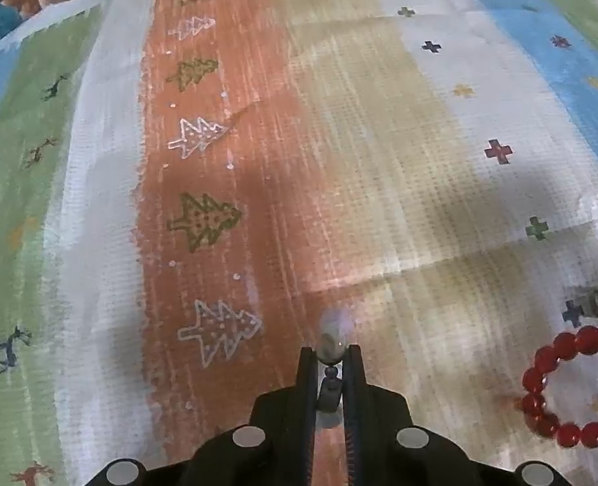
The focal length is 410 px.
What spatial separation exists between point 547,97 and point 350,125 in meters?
0.164

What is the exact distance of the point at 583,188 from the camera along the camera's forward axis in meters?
0.221

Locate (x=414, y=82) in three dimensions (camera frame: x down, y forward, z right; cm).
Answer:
(-11.9, 27.2, 8.3)

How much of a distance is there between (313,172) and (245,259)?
68mm

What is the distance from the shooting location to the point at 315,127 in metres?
0.258

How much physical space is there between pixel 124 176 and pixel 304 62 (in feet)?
0.509

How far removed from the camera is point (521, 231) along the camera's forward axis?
0.213m

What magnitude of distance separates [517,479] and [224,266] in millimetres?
181

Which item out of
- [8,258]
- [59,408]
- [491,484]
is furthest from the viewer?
[8,258]

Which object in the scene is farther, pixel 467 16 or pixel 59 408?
pixel 467 16

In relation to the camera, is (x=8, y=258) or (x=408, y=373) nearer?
(x=408, y=373)

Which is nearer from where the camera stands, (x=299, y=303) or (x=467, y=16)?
(x=299, y=303)

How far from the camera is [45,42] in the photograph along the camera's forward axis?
1.180ft

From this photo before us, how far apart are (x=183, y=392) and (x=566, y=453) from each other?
0.656 feet

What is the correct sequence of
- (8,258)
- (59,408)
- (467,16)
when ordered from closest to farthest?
1. (59,408)
2. (8,258)
3. (467,16)

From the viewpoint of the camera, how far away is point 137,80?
0.297 metres

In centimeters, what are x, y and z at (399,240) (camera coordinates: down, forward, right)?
(-0.1, 21.8, 5.5)

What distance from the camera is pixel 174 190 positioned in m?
0.243

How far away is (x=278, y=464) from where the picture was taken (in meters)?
0.074

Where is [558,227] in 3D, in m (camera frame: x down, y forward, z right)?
(-0.011, 0.211, 0.158)

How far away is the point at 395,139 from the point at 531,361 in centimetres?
15.7

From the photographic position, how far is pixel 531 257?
0.205 metres

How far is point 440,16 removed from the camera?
313 millimetres
